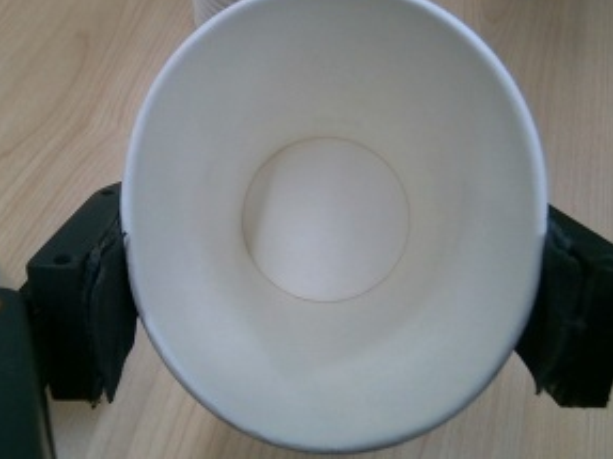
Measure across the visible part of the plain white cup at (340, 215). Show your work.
True size ≈ 7.3 cm
Endpoints: (122, 215), (545, 215)
Apparent size = 545 − 122 = 423 px
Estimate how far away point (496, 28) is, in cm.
29.5
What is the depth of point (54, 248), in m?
0.072
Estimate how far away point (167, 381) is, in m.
0.192
